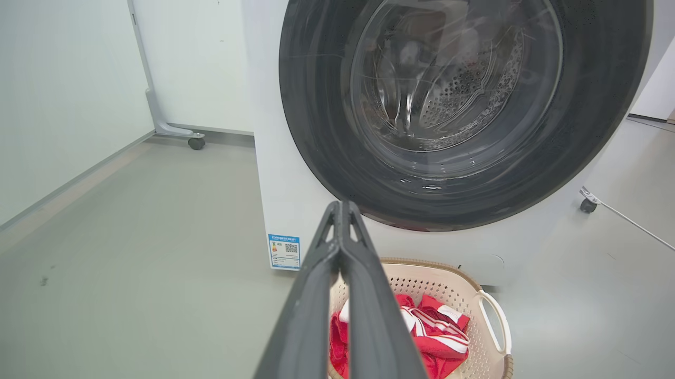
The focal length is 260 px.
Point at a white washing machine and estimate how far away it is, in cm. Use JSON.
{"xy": [439, 111], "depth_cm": 43.1}
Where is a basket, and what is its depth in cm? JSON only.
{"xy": [418, 277], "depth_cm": 53.7}
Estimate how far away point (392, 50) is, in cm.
36.5
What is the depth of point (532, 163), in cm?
42.4
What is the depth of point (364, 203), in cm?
46.1
